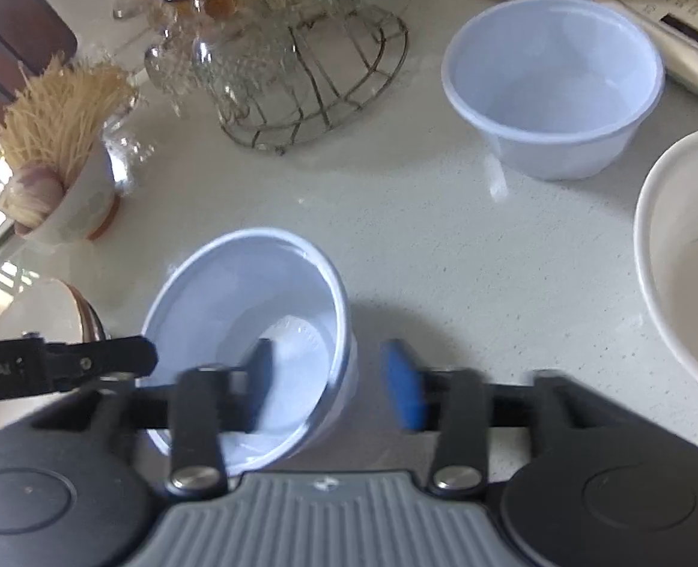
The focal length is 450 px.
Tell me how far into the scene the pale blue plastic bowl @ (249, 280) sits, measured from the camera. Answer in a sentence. From the viewpoint of this photo, the pale blue plastic bowl @ (249, 280) is 20.4 centimeters away.
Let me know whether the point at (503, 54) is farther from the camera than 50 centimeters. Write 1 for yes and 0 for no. 0
